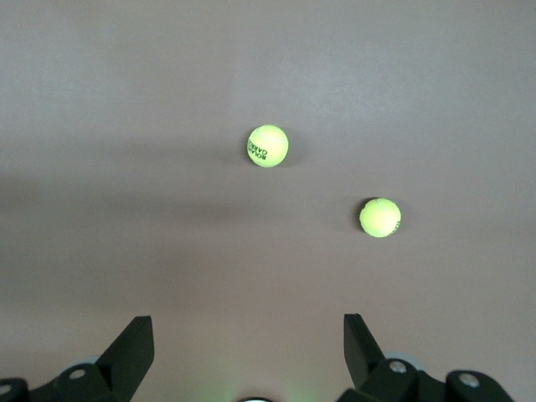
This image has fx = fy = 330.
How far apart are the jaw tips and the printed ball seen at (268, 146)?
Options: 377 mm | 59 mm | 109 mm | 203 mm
377 mm

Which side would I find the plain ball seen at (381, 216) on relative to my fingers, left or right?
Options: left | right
right

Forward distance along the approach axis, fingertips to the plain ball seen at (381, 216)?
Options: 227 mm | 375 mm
375 mm

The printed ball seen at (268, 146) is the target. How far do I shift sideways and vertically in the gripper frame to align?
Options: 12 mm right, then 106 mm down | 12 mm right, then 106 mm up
12 mm right, then 106 mm up

